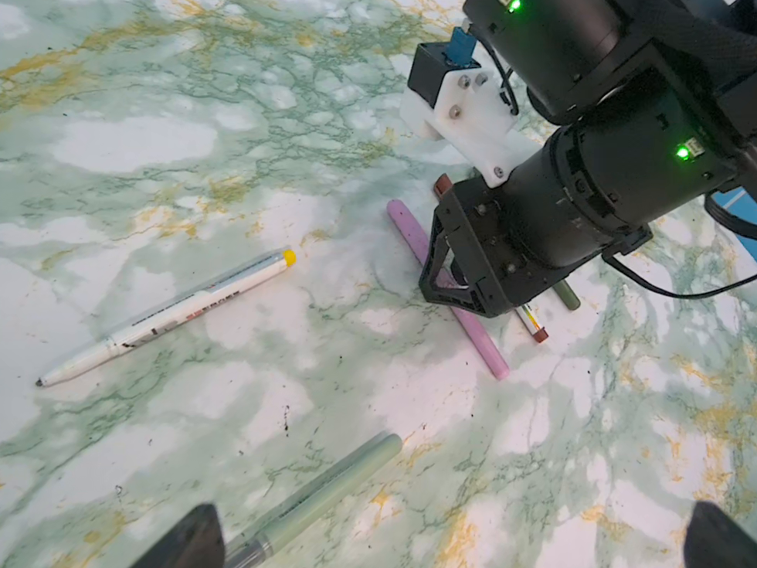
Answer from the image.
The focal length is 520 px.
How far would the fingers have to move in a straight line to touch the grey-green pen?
About 19.1 centimetres.
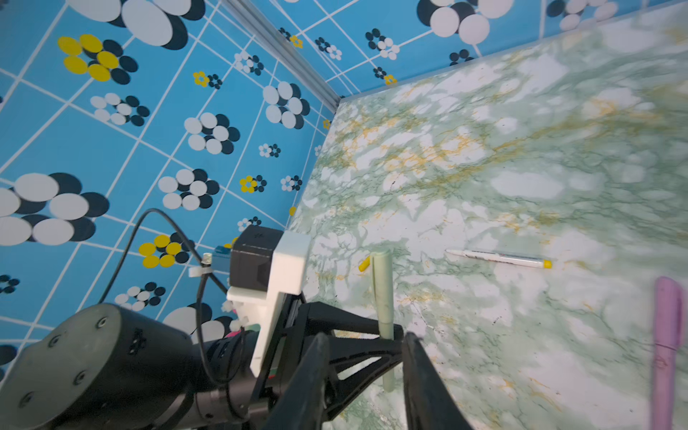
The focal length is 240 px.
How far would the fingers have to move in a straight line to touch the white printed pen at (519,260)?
About 28.7 centimetres.
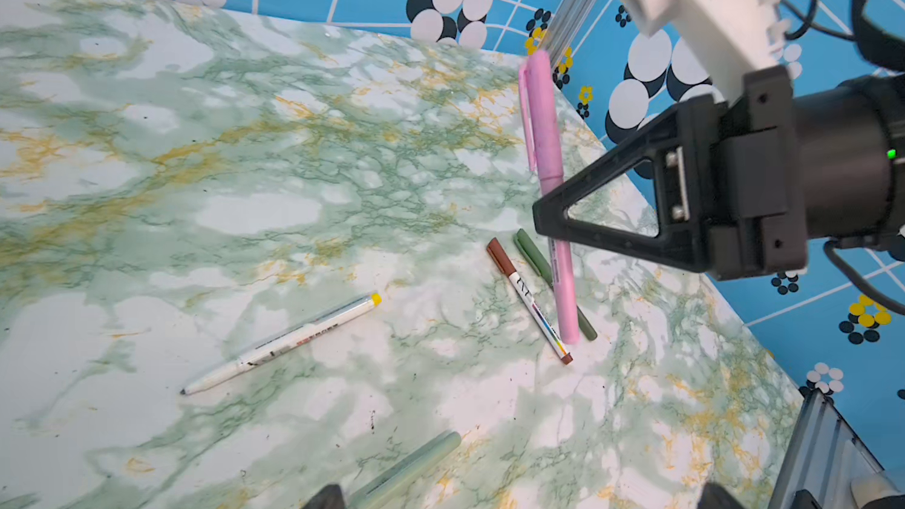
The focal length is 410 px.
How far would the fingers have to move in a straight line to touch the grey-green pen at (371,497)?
About 18.9 centimetres.
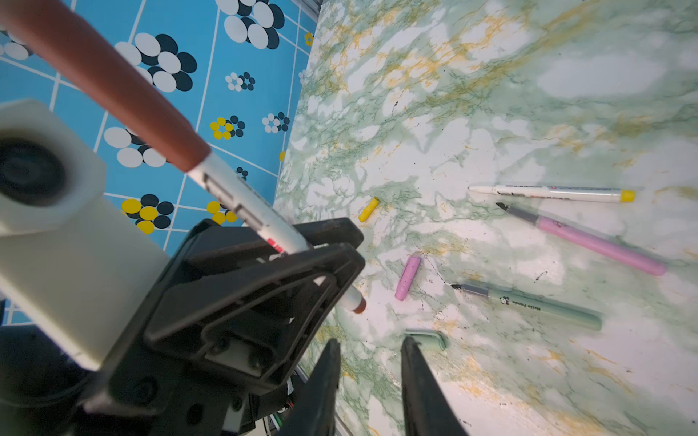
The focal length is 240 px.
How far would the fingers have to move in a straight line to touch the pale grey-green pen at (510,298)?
About 19.6 centimetres.
